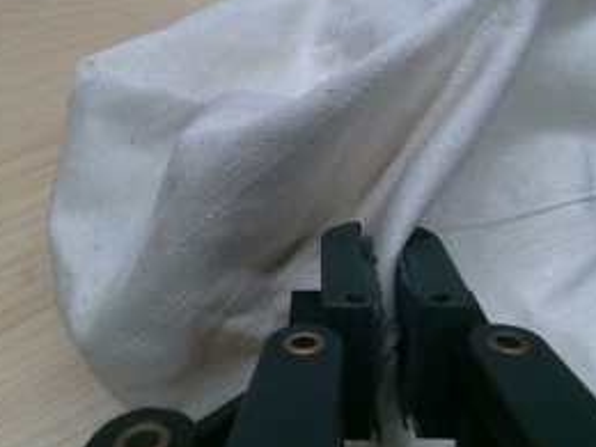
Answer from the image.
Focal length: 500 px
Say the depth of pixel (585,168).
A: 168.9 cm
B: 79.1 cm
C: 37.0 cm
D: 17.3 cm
D
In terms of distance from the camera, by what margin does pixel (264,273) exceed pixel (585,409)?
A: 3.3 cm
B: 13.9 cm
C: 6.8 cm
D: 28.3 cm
C
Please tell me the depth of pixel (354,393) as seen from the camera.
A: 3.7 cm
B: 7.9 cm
B
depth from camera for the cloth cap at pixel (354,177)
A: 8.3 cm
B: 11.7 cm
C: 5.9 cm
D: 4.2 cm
B
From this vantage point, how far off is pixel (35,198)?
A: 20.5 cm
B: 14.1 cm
A
